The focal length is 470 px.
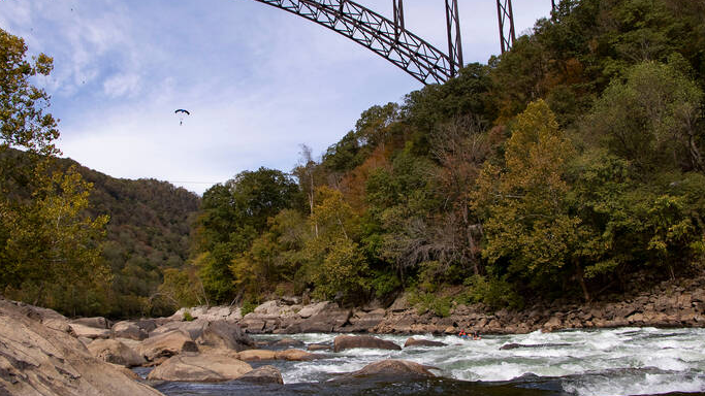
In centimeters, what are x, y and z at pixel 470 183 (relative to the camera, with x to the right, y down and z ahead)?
(704, -89, 2857)

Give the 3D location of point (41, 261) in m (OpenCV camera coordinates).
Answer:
(-13.25, 2.71, 19.90)

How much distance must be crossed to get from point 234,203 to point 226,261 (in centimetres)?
678

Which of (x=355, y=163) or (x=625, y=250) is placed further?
(x=355, y=163)

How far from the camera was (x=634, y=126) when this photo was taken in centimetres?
2273

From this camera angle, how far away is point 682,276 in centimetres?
1996

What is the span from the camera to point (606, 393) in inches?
304

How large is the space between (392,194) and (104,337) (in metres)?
21.3

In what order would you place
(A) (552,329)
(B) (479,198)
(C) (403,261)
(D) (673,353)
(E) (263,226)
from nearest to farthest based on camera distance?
(D) (673,353), (A) (552,329), (B) (479,198), (C) (403,261), (E) (263,226)

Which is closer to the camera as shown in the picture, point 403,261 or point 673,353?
point 673,353

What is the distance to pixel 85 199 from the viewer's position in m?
21.4

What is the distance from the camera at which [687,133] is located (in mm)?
21495

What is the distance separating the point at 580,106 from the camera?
3055 centimetres

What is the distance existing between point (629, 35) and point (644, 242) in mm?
14094

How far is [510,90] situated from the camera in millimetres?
36418

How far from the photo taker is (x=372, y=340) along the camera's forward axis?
17.0 metres

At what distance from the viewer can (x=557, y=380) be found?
9.06m

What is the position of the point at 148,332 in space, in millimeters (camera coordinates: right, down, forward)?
(-11073, 7297, 25348)

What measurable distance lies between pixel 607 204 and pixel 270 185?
39.9 metres

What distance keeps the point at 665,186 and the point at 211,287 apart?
4449 centimetres

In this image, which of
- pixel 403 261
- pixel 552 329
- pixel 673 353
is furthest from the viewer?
pixel 403 261

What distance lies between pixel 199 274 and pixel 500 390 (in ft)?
164
